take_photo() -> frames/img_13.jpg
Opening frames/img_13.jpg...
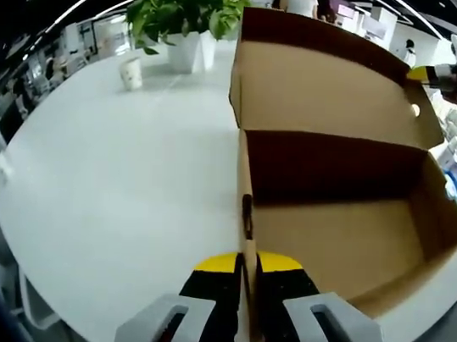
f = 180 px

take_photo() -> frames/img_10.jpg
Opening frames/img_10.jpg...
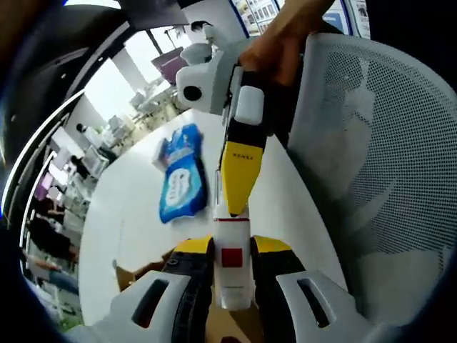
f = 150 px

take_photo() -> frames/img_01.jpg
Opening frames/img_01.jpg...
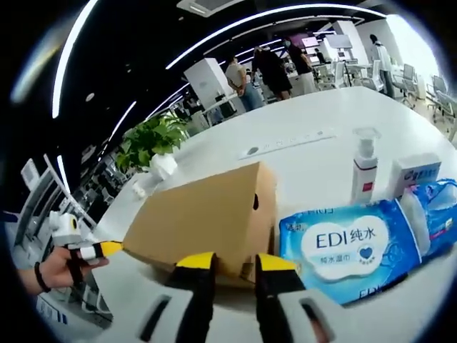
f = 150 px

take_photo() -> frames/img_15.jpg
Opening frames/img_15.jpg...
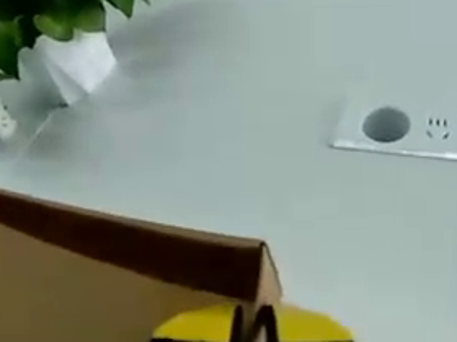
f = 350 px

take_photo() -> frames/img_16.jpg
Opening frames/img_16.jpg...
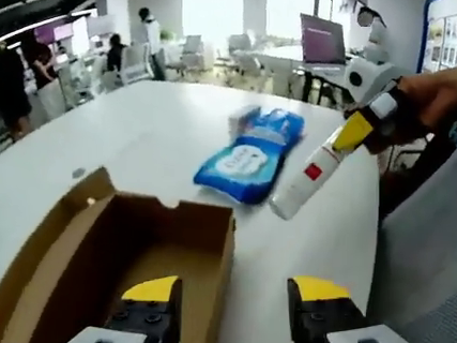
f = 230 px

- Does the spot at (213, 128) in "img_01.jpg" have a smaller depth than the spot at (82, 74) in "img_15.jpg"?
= No
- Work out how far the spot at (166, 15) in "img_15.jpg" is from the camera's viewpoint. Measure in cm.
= 63.1
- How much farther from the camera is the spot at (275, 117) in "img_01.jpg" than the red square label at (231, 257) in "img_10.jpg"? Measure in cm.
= 51.0
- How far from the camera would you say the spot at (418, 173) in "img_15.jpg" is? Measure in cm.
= 22.6
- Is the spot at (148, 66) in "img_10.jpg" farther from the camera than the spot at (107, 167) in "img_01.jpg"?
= No
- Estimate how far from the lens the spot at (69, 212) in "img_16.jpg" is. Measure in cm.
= 31.3
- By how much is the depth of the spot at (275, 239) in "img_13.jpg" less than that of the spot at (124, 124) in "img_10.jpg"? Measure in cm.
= 312.7
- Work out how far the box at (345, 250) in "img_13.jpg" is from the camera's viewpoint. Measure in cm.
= 15.0
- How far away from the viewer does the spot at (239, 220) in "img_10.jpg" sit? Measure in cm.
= 11.1
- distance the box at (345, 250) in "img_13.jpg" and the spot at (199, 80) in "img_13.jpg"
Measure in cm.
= 46.4
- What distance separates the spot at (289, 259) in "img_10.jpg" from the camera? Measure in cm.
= 7.1
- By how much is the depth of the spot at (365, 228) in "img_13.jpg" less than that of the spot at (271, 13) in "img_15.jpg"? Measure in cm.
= 30.9
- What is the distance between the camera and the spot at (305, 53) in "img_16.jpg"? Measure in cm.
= 77.8
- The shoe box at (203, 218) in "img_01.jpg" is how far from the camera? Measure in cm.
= 15.5
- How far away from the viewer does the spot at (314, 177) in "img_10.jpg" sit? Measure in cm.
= 27.4
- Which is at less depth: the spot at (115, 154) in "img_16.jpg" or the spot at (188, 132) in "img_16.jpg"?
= spot at (115, 154) in "img_16.jpg"
